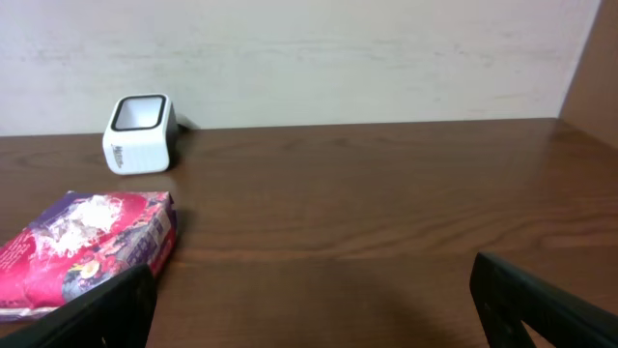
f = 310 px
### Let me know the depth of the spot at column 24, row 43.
20.5 in or so.

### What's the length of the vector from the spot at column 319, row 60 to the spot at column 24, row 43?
approx 19.5 in

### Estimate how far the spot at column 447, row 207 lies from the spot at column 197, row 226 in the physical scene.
Looks like 11.9 in.

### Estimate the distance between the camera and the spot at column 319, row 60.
Close to 21.7 in.

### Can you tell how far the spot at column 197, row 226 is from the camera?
The depth is 14.4 in.

